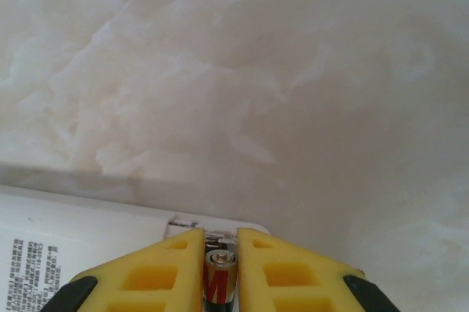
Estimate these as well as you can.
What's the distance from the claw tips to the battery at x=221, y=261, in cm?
0.9 cm.
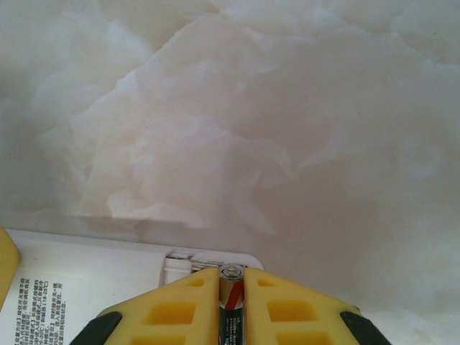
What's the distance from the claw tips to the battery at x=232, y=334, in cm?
1.5 cm.
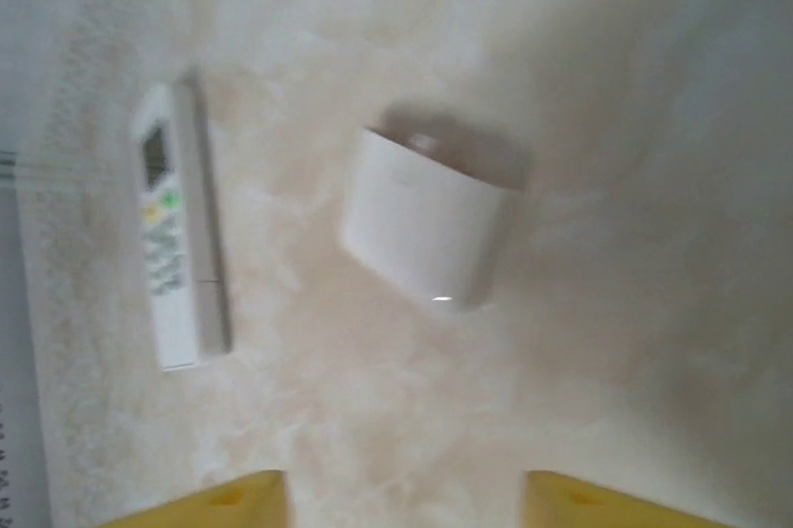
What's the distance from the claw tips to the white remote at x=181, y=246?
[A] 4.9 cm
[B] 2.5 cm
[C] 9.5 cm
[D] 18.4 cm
[D]
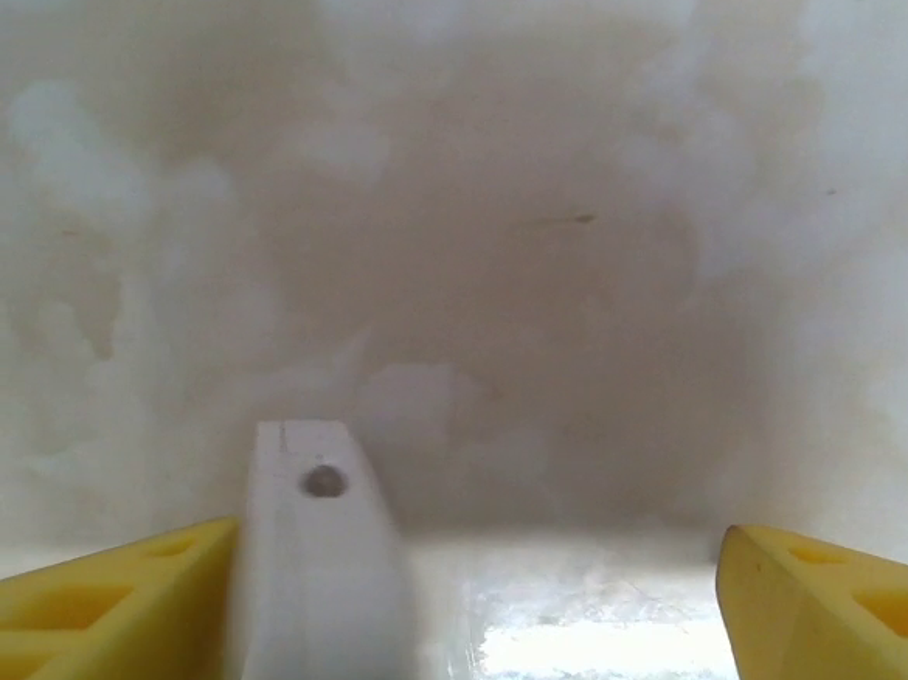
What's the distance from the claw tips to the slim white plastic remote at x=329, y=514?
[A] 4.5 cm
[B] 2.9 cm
[B]
